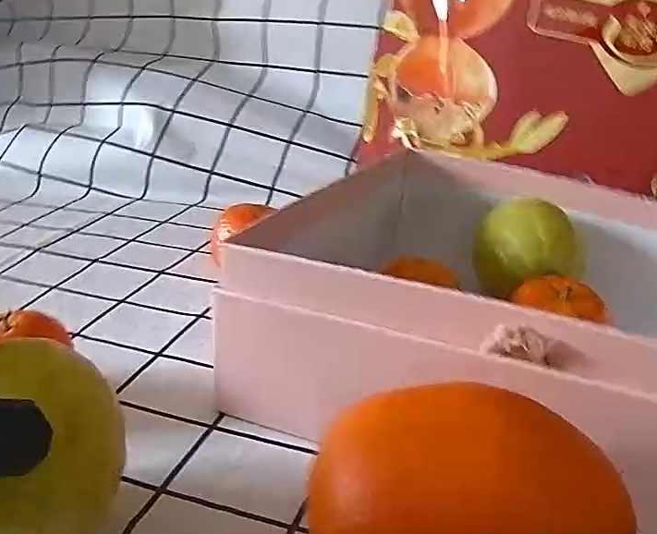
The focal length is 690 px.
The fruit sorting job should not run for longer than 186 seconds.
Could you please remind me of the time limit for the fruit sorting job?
The time limit is 186 seconds.

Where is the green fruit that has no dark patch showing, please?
In the pink box

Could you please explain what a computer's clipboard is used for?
It temporarily holds data that you copy or cut so that you can paste it elsewhere.

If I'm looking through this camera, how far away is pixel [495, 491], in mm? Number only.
126

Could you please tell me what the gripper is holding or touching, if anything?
No gripper can be seen in this photo, so I can't see it holding or touching anything.

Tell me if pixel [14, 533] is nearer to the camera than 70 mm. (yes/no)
No

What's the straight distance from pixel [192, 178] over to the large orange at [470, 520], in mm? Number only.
417

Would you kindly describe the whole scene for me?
An open pink box with a green fruit and small orange fruits inside sits on a white cloth with a black grid pattern. More orange and green fruits are outside the box, including a large orange one in front and a green one with a dark patch at the left. Behind the box is a red printed item with gold and orange decorations.

